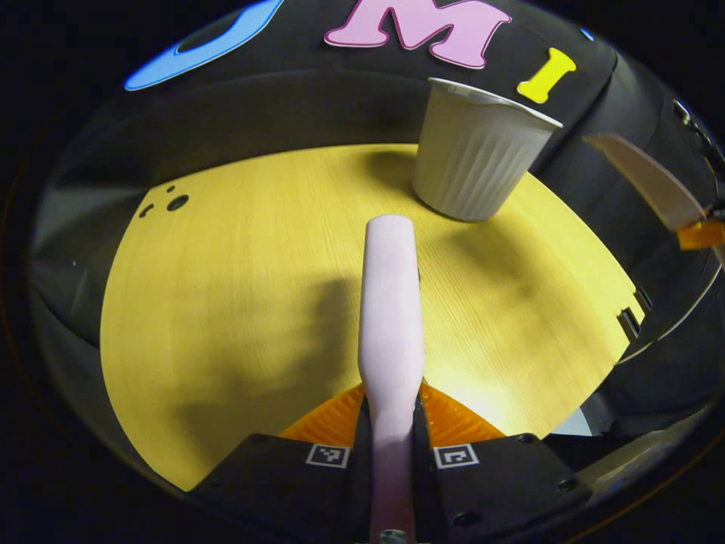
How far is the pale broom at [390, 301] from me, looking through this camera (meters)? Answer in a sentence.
Along the camera's viewing axis, the pale broom at [390, 301] is 0.125 m out.
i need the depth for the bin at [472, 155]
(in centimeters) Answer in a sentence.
Looking through the camera, the bin at [472, 155] is about 25.3 cm away.
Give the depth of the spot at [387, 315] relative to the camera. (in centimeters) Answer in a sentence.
From the viewpoint of this photo, the spot at [387, 315] is 12.2 cm away.
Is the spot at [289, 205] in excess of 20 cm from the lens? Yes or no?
Yes.
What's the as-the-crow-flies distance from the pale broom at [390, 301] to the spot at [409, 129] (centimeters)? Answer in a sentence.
Going straight from the pale broom at [390, 301] to the spot at [409, 129] covers 51.4 cm.
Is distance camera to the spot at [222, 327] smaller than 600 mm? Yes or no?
Yes.
